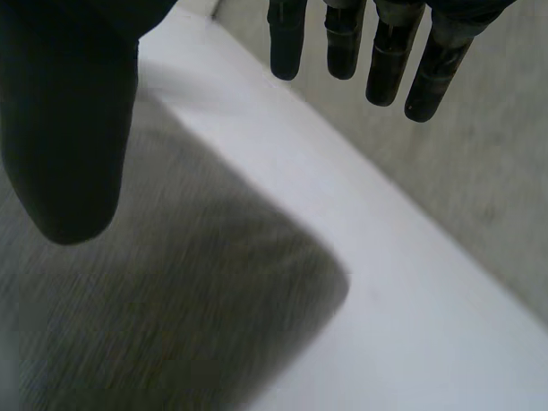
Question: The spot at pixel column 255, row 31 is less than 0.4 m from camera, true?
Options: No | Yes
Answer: No

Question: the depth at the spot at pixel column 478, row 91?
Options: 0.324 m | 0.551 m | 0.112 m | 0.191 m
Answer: 0.551 m

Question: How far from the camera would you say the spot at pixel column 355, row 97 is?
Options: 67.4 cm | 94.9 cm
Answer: 67.4 cm

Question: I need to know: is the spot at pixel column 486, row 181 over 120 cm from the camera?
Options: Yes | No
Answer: No

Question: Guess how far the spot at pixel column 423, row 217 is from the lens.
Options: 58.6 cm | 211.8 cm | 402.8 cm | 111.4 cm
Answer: 58.6 cm

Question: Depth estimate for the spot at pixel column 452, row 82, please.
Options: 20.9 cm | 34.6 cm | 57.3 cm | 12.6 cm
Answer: 57.3 cm

